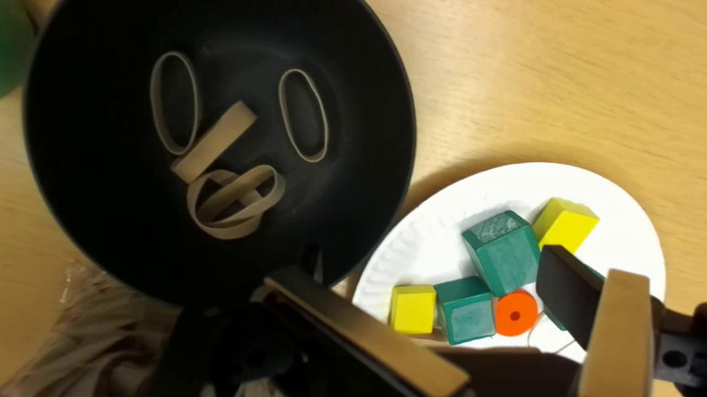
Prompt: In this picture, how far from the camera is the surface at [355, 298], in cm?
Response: 26

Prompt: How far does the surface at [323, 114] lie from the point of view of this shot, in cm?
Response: 24

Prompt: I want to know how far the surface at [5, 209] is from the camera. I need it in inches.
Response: 10

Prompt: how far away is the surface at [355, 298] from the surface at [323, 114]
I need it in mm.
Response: 118

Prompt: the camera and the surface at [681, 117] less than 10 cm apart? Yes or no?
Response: no

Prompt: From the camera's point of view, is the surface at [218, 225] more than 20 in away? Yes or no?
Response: no

